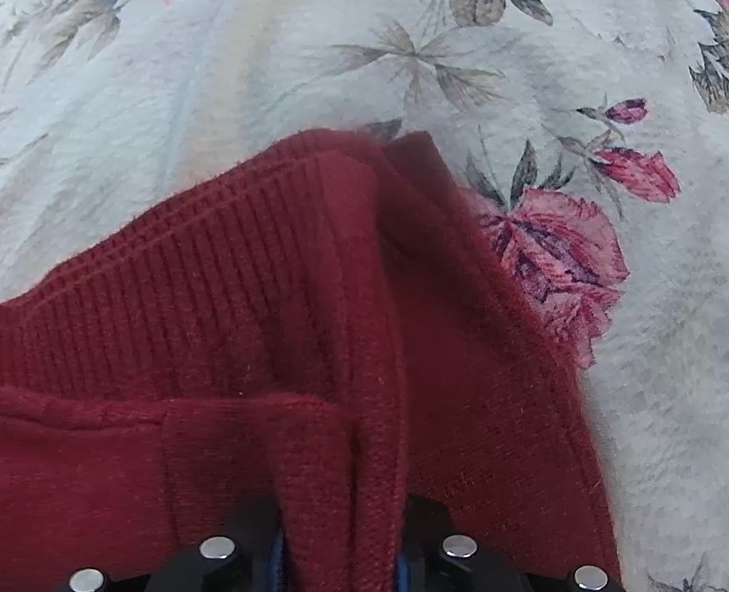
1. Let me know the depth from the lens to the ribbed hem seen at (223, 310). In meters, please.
About 0.138 meters.
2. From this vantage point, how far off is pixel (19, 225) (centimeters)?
About 17.9 centimeters.
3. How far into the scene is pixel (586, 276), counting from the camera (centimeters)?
About 14.2 centimeters.
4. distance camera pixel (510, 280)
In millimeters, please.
About 139 millimeters.
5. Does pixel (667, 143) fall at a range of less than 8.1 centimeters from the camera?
No.
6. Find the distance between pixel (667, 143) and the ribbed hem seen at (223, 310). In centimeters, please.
About 19.3 centimeters.
